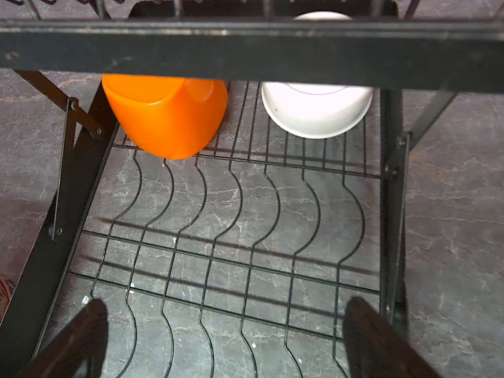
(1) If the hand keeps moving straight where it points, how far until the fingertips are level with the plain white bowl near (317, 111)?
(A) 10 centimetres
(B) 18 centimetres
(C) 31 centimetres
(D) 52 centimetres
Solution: B
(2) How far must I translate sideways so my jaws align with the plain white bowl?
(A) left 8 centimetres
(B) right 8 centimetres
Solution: B
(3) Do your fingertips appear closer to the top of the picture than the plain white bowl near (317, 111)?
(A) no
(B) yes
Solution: A
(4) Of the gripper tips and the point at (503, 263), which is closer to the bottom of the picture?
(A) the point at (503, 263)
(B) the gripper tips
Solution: B
